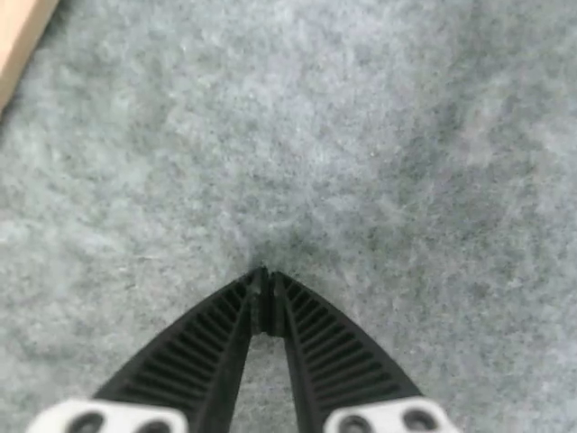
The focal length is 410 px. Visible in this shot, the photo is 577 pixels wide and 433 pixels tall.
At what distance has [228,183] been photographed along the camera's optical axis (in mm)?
116

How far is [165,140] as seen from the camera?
0.370 feet

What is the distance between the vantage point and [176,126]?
4.43 inches

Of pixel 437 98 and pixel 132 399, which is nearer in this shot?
pixel 132 399

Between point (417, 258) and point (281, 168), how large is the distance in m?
0.050

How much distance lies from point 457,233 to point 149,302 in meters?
0.094

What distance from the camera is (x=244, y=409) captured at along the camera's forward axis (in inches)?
4.89

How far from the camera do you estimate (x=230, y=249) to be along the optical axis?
0.118 meters

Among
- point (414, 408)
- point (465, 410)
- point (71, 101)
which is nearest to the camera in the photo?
point (414, 408)

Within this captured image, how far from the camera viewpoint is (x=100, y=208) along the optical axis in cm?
11.3

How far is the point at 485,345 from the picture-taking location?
13.0 cm

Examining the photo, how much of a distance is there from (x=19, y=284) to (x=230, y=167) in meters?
0.067

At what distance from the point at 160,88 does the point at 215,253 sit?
4.8 centimetres

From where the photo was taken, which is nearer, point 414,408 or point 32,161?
point 414,408

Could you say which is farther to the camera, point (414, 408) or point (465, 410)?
point (465, 410)

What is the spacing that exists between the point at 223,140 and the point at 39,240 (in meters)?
0.058

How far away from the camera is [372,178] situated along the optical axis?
4.72 inches

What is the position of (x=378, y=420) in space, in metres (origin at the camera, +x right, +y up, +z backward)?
(0.014, -0.035, -0.071)

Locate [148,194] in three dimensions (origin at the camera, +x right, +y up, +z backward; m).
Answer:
(-0.042, 0.006, -0.114)

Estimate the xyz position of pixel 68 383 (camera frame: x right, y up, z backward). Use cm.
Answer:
(-6.7, -4.9, -11.9)

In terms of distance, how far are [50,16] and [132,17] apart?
2.1 centimetres

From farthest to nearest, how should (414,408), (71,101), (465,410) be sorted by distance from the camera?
(465,410) > (71,101) > (414,408)

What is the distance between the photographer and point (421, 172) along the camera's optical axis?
121 mm
